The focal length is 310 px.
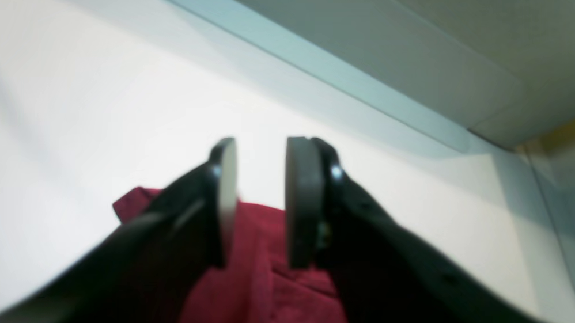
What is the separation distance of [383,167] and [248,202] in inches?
7.65

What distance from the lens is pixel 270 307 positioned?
23.5 centimetres

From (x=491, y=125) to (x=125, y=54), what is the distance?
527mm

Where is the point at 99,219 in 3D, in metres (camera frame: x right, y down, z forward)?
(-0.137, 0.042, 0.216)

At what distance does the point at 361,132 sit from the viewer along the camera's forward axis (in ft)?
1.32

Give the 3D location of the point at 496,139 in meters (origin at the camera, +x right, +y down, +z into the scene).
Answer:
(0.342, -0.035, 0.539)

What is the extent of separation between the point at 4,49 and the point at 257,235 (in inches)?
10.20

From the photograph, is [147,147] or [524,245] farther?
[524,245]

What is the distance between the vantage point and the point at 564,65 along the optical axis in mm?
422

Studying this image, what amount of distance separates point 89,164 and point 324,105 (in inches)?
10.52

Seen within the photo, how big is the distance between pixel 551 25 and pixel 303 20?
0.28 m

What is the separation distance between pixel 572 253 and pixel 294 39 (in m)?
0.54

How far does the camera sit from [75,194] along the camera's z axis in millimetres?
216

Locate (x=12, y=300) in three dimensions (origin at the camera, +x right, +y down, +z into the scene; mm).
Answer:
(-166, 84, 172)

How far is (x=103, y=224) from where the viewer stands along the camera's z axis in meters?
0.22

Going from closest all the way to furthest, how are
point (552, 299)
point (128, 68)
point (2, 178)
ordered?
point (2, 178) < point (128, 68) < point (552, 299)

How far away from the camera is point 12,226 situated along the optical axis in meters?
0.19

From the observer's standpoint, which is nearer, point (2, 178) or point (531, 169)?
point (2, 178)

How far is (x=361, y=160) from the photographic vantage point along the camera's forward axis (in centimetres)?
38.0

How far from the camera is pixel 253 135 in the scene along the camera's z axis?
322 mm

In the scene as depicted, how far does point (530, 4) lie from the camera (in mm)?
370

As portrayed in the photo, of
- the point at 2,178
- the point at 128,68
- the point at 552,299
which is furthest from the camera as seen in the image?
the point at 552,299
